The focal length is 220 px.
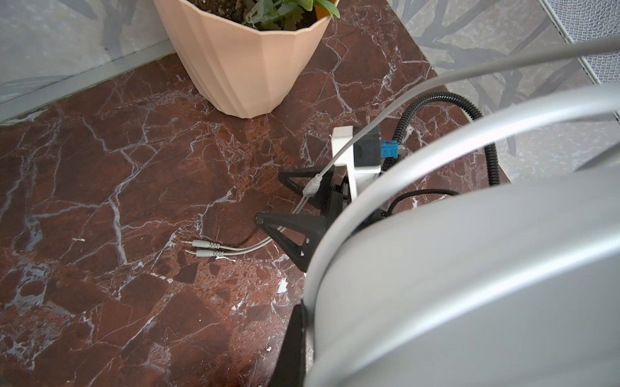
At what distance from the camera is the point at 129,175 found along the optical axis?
29.0cm

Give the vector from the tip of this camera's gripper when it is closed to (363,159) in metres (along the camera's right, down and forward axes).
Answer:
(0.051, -0.079, 0.108)

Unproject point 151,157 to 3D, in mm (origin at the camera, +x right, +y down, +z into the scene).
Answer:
(-219, -45, 303)

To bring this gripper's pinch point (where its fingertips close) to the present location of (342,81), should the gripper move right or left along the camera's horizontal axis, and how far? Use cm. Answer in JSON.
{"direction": "right", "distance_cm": 6.8}

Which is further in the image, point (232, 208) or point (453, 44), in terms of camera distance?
point (453, 44)

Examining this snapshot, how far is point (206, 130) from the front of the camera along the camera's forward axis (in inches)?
13.08

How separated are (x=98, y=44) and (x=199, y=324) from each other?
0.38 meters

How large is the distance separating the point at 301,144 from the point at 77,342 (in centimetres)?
36.8

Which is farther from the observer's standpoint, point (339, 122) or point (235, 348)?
point (339, 122)

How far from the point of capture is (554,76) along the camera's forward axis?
44.4 cm

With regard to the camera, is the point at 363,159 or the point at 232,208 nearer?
the point at 363,159

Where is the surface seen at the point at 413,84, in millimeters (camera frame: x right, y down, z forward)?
(238, -229, 494)

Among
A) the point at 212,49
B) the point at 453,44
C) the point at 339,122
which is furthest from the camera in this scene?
the point at 453,44

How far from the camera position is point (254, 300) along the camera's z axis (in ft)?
1.02

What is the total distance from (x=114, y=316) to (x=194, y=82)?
299 millimetres

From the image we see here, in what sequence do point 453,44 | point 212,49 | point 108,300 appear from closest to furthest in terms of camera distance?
1. point 212,49
2. point 108,300
3. point 453,44

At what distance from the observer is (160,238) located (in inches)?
11.34

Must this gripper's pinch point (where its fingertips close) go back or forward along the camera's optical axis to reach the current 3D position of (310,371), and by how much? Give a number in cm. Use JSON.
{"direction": "back", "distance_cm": 3.3}

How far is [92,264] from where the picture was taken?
0.858 ft

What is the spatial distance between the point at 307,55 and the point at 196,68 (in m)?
0.13

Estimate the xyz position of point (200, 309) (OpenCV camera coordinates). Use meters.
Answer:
(-0.143, 0.145, 0.287)

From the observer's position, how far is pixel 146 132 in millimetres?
306

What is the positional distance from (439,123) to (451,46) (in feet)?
0.68

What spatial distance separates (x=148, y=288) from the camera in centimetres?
27.4

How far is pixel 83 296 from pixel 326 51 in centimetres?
51.3

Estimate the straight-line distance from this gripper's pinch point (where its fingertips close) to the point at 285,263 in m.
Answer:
0.25

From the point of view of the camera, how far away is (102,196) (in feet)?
0.91
